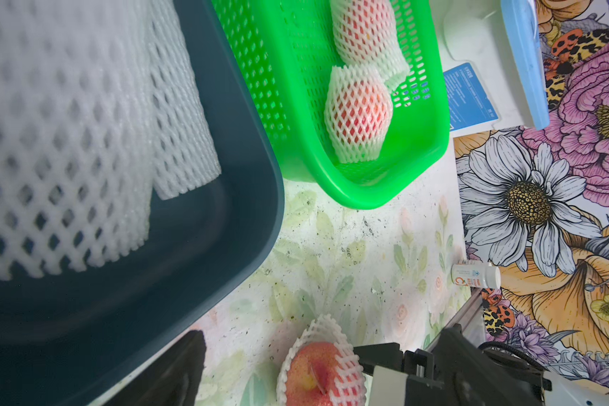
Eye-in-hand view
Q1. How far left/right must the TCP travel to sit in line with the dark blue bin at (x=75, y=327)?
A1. 135 millimetres to the left

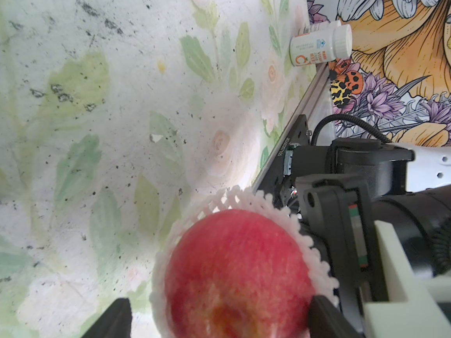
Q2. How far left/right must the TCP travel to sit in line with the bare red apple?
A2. 5 millimetres to the right

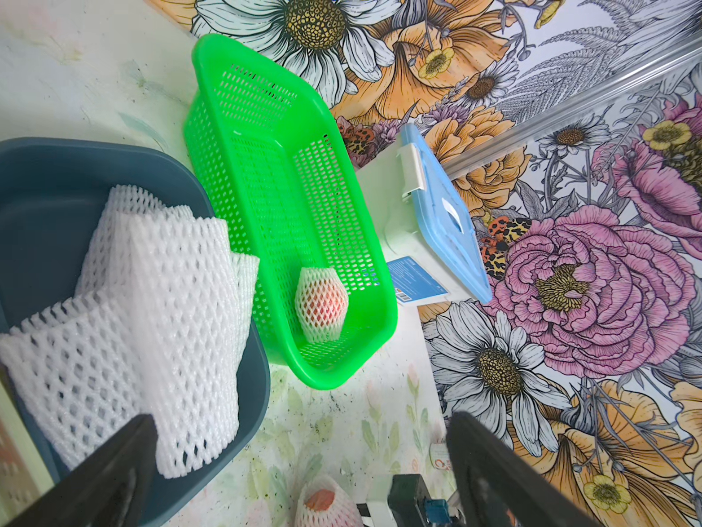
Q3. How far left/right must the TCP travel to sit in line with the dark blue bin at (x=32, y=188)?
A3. 204 millimetres to the left

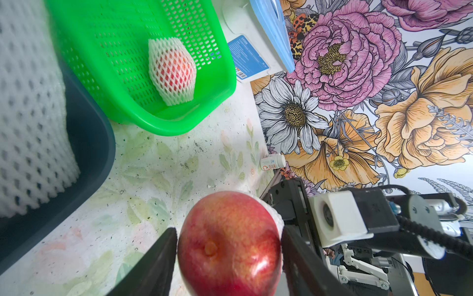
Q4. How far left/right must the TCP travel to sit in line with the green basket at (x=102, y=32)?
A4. 178 millimetres to the left

